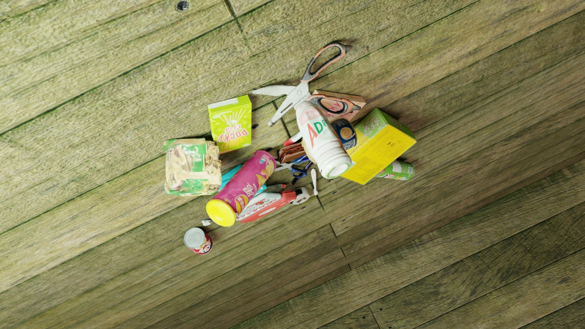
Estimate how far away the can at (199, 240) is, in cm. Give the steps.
Opposite edges: (187, 230), (209, 251)
Actual span parallel to the image plane ≈ 9.4 cm
Span in pixels = √((209 − 187)² + (251 − 230)²) = 30 px
Focal length ≈ 420 px
Distance from the camera = focal length × actual span ÷ span in pixels = 420 × 9.4 ÷ 30 = 131.6 cm
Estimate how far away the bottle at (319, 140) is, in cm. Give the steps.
Opposite edges: (296, 105), (340, 175)
Actual span parallel to the image plane ≈ 17.3 cm
Span in pixels = √((340 − 296)² + (175 − 105)²) = 83 px
Distance from the camera = focal length × actual span ÷ span in pixels = 420 × 17.3 ÷ 83 = 87.5 cm
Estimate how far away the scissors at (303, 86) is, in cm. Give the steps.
Opposite edges: (268, 125), (349, 46)
Actual span parallel to the image plane ≈ 22.5 cm
Span in pixels = √((349 − 268)² + (125 − 46)²) = 113 px
Distance from the camera = focal length × actual span ÷ span in pixels = 420 × 22.5 ÷ 113 = 83.6 cm
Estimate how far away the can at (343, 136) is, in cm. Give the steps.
Opposite edges: (304, 151), (354, 129)
Actual span parallel to the image plane ≈ 12.8 cm
Span in pixels = √((354 − 304)² + (151 − 129)²) = 55 px
Distance from the camera = focal length × actual span ÷ span in pixels = 420 × 12.8 ÷ 55 = 97.7 cm
